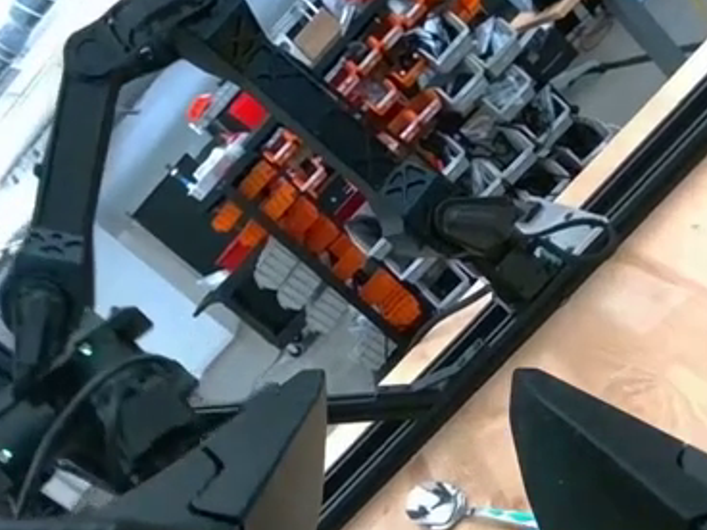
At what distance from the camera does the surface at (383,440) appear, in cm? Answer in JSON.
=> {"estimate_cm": 58.4}
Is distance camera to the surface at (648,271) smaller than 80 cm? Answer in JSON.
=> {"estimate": true}
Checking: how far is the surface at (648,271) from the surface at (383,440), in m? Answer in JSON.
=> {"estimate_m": 0.279}
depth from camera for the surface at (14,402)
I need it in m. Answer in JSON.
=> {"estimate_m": 0.435}
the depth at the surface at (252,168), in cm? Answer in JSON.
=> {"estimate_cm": 248.9}
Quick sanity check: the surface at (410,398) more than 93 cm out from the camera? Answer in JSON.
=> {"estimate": false}
